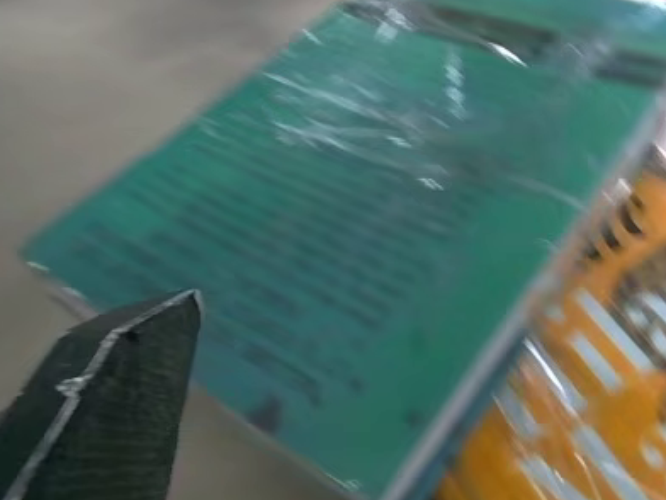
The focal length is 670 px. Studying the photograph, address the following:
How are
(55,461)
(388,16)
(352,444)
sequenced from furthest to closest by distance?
(388,16), (352,444), (55,461)

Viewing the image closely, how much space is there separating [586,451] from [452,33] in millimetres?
158

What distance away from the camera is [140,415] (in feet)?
0.265

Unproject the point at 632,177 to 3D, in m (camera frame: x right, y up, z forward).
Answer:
(0.100, 0.024, 0.215)

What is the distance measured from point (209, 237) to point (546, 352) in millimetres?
101

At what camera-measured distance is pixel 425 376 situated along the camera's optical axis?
159 millimetres

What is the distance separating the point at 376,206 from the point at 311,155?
3.2 cm

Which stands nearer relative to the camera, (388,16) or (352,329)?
(352,329)

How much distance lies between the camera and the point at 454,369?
161 mm

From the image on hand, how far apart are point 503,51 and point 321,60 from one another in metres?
0.067

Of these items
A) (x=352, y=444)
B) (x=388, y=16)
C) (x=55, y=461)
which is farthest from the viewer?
(x=388, y=16)

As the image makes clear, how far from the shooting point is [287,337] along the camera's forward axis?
0.169m

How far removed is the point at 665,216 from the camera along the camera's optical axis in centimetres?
20.8

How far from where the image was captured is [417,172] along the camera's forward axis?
20.3 cm

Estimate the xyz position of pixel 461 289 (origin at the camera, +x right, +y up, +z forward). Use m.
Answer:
(0.034, -0.010, 0.175)

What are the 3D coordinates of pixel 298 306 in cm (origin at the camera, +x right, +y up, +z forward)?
(-0.9, -1.5, 17.5)

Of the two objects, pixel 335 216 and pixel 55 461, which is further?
pixel 335 216

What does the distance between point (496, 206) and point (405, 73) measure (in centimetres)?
7.1

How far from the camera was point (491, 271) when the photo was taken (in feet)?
0.583

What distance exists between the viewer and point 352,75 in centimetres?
24.1

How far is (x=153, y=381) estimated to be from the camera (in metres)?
0.085

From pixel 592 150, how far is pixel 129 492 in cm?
17.2

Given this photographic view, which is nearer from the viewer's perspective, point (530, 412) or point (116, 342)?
point (116, 342)
